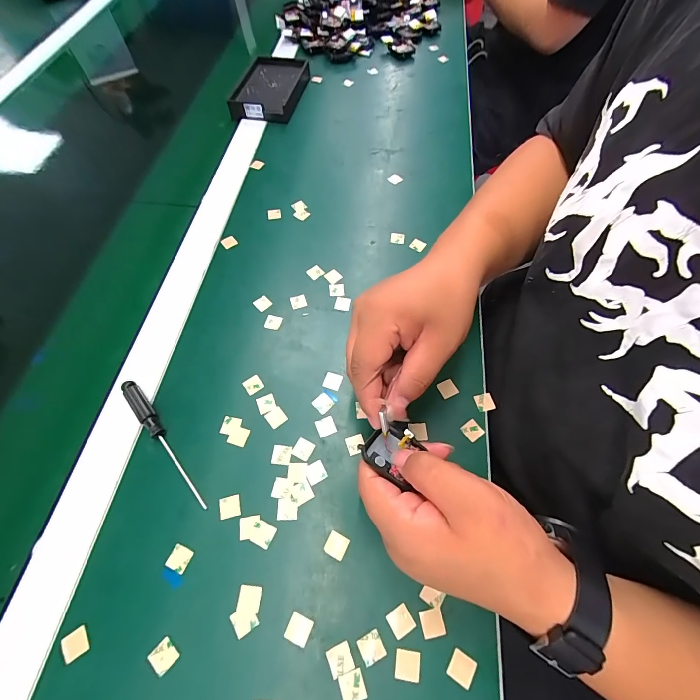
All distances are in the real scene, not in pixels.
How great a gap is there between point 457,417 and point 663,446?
0.461 feet

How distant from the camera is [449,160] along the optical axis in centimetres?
46.5

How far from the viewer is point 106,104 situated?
1123 mm

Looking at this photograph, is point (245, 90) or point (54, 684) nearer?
point (54, 684)

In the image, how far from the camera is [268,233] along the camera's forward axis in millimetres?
412

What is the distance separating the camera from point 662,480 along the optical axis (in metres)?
0.189

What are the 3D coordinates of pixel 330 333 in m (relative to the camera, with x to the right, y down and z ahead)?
(-0.019, -0.016, 0.347)

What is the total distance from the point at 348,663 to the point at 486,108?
1.029 m

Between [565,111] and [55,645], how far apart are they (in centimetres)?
57.7

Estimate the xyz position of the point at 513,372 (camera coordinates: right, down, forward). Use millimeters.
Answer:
(141, 20, 300)

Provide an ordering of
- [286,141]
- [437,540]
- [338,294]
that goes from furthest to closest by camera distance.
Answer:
[286,141], [338,294], [437,540]

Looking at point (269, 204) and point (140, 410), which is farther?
point (269, 204)

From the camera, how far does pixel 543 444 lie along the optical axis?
10.72 inches

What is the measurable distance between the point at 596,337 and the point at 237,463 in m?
0.287

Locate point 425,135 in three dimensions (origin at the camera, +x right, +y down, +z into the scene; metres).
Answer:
(0.109, -0.309, 0.499)

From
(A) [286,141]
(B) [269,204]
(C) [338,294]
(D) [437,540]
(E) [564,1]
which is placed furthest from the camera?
(E) [564,1]

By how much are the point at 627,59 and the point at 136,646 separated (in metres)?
0.517

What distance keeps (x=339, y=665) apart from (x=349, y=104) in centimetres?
66.6

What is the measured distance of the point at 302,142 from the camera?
48.7cm

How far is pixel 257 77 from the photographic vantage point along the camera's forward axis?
1.781ft

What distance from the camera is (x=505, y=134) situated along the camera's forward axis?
2.952 feet

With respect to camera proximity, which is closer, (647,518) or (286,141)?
(647,518)

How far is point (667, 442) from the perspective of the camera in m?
0.187
